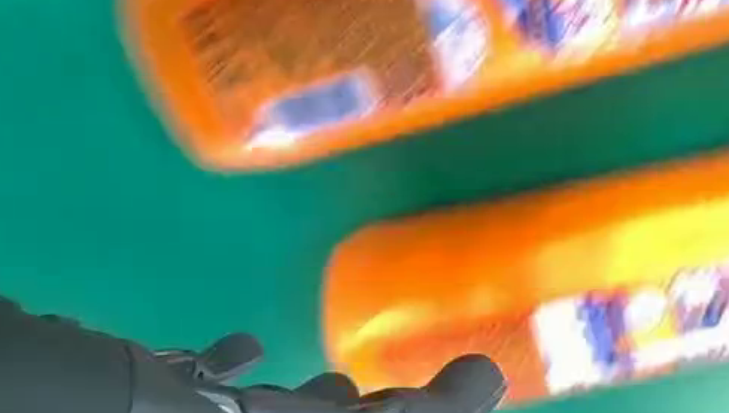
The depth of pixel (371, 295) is 23.1 centimetres.
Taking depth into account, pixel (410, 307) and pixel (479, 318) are 2.4 centimetres apart.
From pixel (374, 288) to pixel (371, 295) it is 0.3 centimetres.
